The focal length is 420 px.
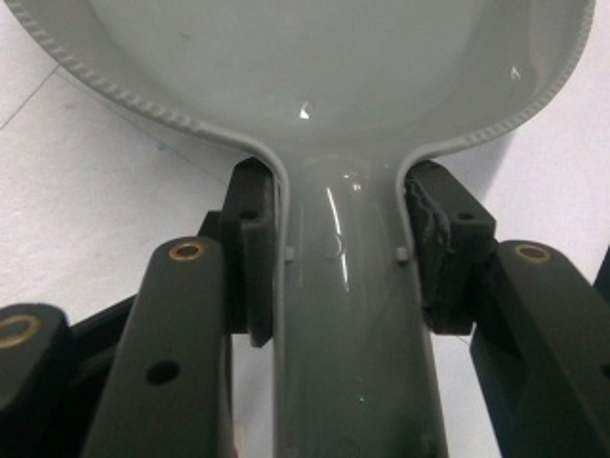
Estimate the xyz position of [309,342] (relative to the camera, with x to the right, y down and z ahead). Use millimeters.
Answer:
(1, 23, 85)

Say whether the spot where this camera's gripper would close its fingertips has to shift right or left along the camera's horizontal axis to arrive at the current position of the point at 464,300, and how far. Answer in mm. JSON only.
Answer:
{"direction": "right", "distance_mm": 28}

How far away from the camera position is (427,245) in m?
0.089

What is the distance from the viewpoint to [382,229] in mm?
95

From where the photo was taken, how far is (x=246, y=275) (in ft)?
0.275

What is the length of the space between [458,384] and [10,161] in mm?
161

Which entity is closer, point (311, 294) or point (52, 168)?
point (311, 294)

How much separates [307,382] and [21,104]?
0.410 ft

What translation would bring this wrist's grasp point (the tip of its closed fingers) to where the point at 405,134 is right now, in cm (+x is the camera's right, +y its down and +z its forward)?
(2.3, -2.3, 1.2)

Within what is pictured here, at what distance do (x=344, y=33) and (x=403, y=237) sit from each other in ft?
0.272

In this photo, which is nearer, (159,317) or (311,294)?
(159,317)

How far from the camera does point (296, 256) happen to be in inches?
3.64

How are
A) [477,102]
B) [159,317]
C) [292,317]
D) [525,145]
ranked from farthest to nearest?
1. [525,145]
2. [477,102]
3. [292,317]
4. [159,317]

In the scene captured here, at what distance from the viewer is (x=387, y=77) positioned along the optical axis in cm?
13.7

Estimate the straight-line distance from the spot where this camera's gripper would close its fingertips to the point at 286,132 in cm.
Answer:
3.3

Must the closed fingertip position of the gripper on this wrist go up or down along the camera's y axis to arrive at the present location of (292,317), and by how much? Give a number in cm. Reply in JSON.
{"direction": "down", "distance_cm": 2.3}

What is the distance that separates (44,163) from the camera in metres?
0.130

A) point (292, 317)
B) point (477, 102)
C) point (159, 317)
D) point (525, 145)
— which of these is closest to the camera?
point (159, 317)

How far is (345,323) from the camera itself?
3.39 inches

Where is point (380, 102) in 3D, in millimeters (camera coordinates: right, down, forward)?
(24, -41, 133)

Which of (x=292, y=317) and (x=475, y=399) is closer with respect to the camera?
(x=292, y=317)

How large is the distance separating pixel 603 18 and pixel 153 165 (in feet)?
0.643

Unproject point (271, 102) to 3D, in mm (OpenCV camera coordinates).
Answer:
(-10, -40, 130)

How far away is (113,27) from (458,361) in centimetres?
15.3

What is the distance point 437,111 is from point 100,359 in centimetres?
11.3

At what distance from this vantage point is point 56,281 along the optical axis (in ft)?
0.405

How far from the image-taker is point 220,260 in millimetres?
77
